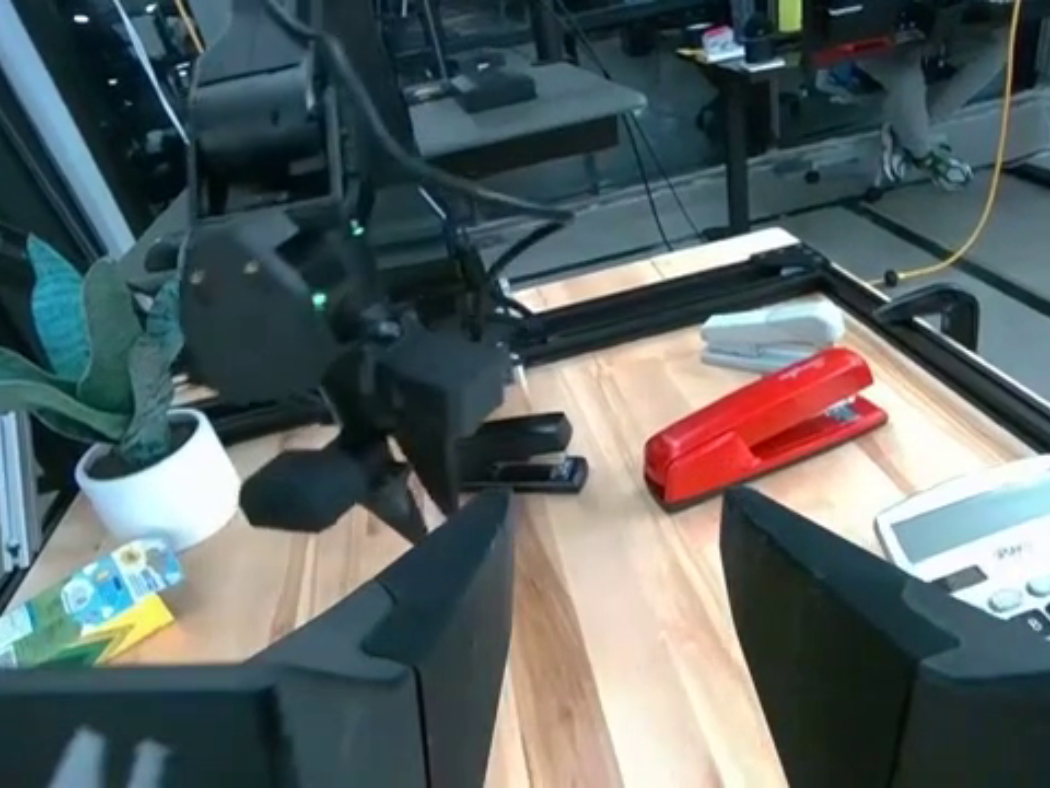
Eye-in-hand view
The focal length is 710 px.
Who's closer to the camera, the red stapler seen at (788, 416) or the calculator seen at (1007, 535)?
the calculator
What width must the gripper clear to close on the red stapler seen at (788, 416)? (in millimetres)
59 millimetres
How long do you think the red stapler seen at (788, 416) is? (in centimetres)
17.0 centimetres
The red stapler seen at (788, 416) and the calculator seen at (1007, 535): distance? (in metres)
0.147 metres
